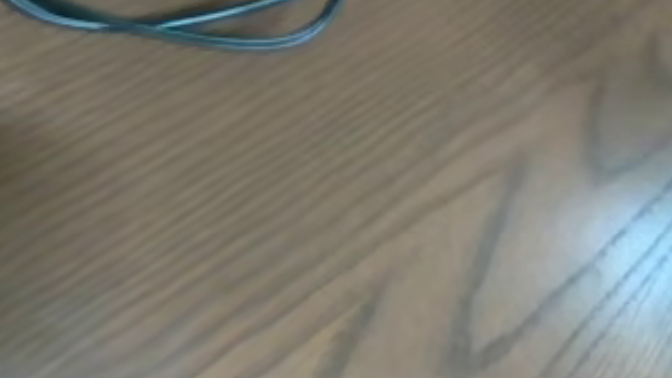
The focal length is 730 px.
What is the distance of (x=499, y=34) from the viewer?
14.11 inches

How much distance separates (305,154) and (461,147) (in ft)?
0.270

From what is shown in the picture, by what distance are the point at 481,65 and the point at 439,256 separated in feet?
0.330

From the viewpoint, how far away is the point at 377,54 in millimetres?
309

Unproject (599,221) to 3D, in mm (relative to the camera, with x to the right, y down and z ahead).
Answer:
(131, 16, 365)

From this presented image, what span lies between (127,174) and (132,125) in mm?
17

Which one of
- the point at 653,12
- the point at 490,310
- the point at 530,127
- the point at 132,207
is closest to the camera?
the point at 132,207

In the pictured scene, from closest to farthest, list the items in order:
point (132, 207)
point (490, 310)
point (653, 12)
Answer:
point (132, 207) < point (490, 310) < point (653, 12)

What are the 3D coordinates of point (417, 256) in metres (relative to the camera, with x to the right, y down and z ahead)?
(0.032, 0.028, 0.294)

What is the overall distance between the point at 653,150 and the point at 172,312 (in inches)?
11.66

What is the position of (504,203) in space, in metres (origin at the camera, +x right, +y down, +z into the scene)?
(0.075, 0.007, 0.329)

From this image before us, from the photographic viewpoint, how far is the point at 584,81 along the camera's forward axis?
38.8 cm

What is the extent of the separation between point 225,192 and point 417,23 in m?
0.130

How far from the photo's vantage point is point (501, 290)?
0.315 meters

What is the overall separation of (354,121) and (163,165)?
0.086 m

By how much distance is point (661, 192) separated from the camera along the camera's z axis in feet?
1.321

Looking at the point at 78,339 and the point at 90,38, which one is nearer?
the point at 78,339

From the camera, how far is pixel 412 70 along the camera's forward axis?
1.046 ft

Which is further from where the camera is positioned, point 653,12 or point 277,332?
point 653,12

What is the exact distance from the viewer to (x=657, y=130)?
16.34 inches

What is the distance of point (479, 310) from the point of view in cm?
30.5

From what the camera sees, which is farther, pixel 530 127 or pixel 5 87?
pixel 530 127

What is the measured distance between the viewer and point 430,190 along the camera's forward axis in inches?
12.07
